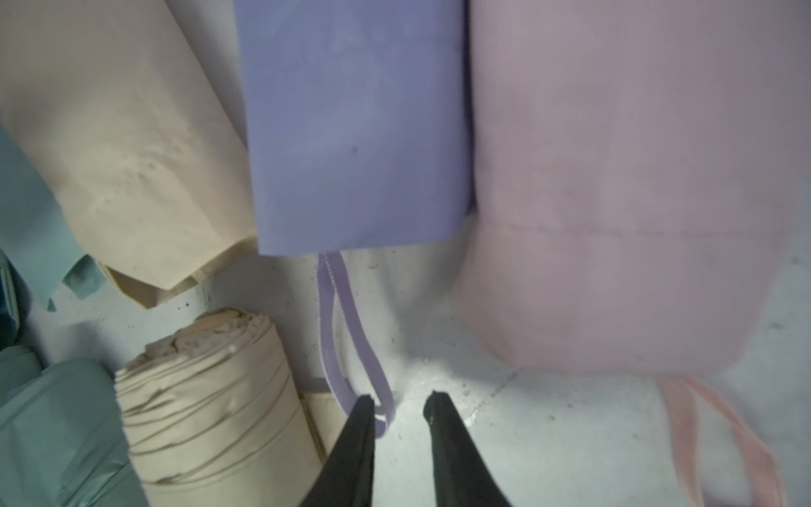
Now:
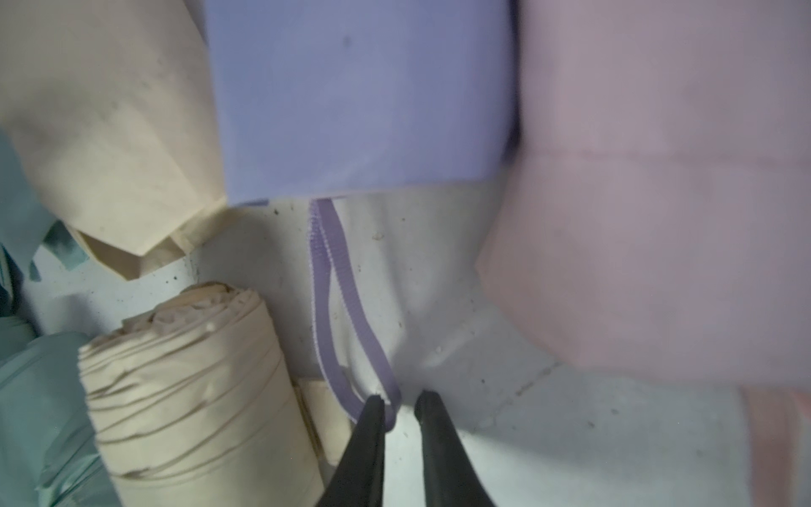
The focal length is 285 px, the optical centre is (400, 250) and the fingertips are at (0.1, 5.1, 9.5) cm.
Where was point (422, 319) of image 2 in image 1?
[411, 335]
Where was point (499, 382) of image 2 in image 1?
[477, 386]
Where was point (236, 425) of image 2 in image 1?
[255, 432]
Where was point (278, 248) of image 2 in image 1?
[285, 276]
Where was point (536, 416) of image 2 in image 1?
[508, 413]
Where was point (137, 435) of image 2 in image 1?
[170, 445]
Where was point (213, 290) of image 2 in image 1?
[228, 315]
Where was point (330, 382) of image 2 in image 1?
[334, 392]
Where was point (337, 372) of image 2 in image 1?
[341, 383]
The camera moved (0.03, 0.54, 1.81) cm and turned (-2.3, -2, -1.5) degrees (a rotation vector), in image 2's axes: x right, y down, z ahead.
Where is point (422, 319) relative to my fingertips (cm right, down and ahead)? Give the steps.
Match in image 1: (411, 335)
Lens distortion: small
Corrected for the turn = (411, 335) rotated by (2.3, 2, 1.5) degrees = (419, 323)
Disparity in y = 323 - 319 = 4 px, too small to triangulate
Depth ~ 9.5 cm
Right of the camera ~ 0.7 cm
Down from the camera ~ 2.1 cm
From the fingertips = (right, down, depth) - fingertips = (0.7, 2.1, 9.5) - (0.1, 5.1, 9.5) = (0.6, -3.0, 0.0) cm
Between the fingers? no
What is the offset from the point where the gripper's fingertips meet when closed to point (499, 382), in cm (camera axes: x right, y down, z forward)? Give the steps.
Match in image 1: (477, 386)
Lens distortion: small
Corrected for the turn = (477, 386) rotated by (2.3, 2, 1.5) degrees = (483, 376)
Disparity in x = 483 - 499 = -16 px
Pixels from centre = 483 - 400 = 83 px
Depth = (focal length * move right - pixels from centre * move ahead) / disparity = (285 * 0.03 - 83 * 1.81) / (-16) = (8.55 - 150.23) / (-16) = -141.68 / (-16) = 8.9 cm
Right of the camera ~ 3.1 cm
Down from the camera ~ 3.8 cm
From the fingertips = (right, down, depth) - fingertips = (3.1, 3.8, 8.9) - (0.1, 5.1, 9.5) = (3.0, -1.3, -0.6) cm
Between the fingers? maybe
